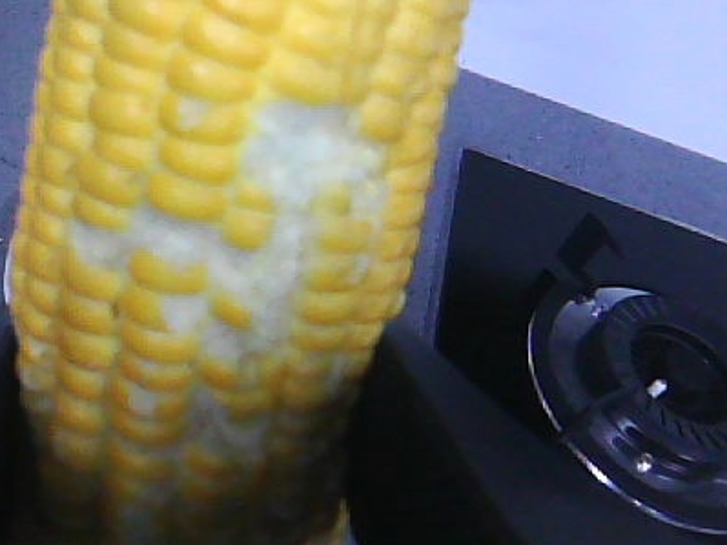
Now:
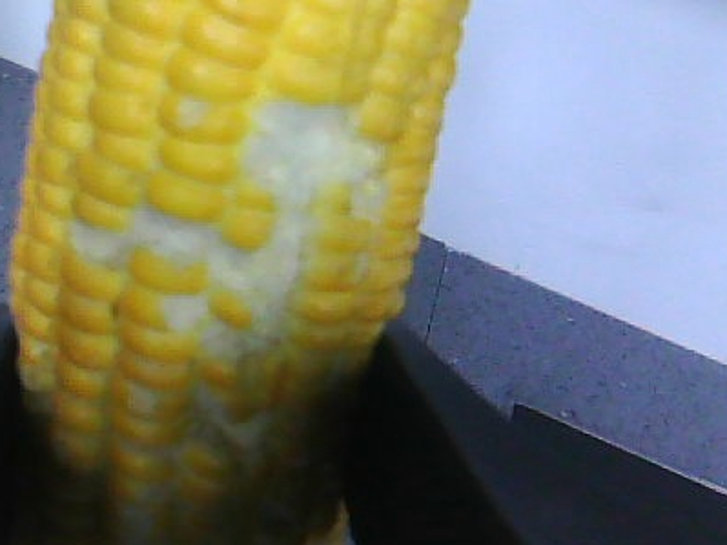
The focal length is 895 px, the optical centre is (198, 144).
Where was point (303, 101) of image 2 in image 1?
moved
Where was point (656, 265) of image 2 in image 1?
[568, 44]
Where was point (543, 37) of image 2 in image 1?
out of view
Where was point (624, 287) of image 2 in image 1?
[545, 68]
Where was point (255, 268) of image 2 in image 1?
moved
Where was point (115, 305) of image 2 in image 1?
moved
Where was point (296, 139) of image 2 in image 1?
moved
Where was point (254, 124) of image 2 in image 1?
moved
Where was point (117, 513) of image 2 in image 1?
on the gripper
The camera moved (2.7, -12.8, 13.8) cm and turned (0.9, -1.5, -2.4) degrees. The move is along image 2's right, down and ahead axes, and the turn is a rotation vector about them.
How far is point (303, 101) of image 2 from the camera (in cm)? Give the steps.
Same point in image 1: it moved, so can't triangulate
Estimated depth ≈ 8.8 cm
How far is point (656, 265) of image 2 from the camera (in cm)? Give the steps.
Same point in image 1: (568, 44)
Lens distortion: small
Corrected for the turn = (568, 44) rotated by (-0.9, 1.5, 2.4) degrees = (599, 73)
Disparity in y = 73 − 265 = -192 px
Pixels from centre = 73 − 144 = -71 px
Depth = (focal length × move down − pixels from centre × move ahead) ÷ disparity = (895 × (-12.8) − (-71) × 13.8) ÷ (-192) = (-11456 − (-979.8)) ÷ (-192) = -10476.2 ÷ (-192) = 54.6 cm
